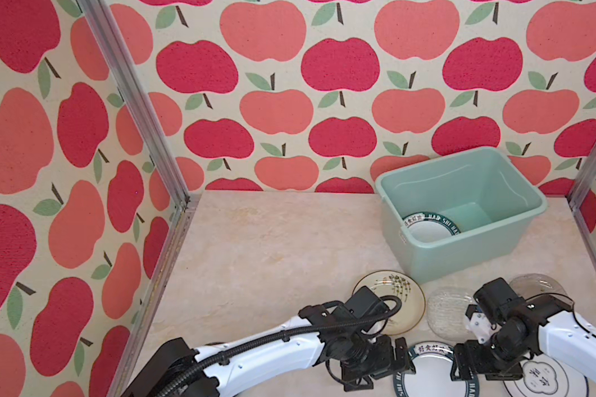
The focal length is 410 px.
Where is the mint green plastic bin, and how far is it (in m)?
(459, 213), 1.154 m
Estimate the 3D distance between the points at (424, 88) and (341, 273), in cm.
51.1
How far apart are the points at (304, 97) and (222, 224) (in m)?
0.428
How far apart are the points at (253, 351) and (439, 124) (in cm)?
80.9
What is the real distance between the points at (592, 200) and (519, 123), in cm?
33.1
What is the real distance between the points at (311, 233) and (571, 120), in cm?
75.4
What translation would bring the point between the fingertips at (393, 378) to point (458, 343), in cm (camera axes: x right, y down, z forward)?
12.1, -7.6, -2.9
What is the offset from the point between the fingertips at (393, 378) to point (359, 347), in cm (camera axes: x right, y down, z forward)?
-6.7, -9.2, -11.0
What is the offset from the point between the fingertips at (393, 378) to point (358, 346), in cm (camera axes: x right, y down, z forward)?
-7.0, -9.5, -11.4
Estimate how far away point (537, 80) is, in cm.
99.8
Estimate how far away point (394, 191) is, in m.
1.061
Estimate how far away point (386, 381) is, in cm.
88.9
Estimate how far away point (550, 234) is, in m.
1.160
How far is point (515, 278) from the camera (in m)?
1.039
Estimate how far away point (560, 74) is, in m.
0.986
